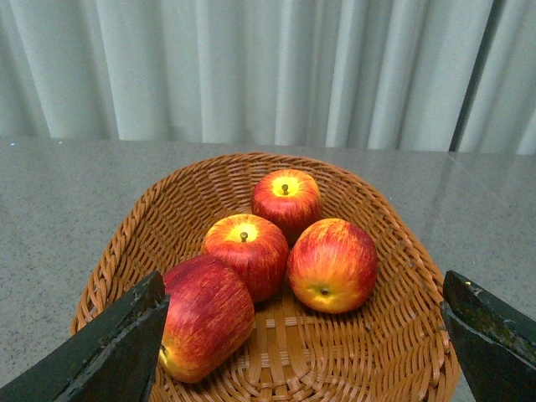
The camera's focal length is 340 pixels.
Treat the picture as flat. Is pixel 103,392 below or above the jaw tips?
below
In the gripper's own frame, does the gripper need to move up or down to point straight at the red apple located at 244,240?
down
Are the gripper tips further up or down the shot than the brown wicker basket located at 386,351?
up
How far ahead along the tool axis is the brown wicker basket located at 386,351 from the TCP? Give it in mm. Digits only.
69
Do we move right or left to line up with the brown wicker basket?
right
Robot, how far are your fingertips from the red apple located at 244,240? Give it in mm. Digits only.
153
